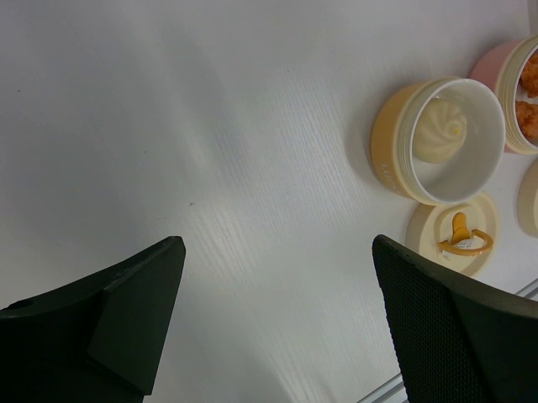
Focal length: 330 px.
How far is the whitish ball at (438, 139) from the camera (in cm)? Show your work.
Physical size ~ 5.6 cm
Opposite edges: (433, 163), (448, 101)
Apparent size = sqrt((448 - 433)**2 + (163 - 101)**2) = 64 px
Distance from the camera = focal length * physical size / apparent size = 330 * 5.6 / 64 = 28.9 cm
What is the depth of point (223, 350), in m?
0.31
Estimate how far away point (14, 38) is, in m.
0.22
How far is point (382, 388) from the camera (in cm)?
39.0
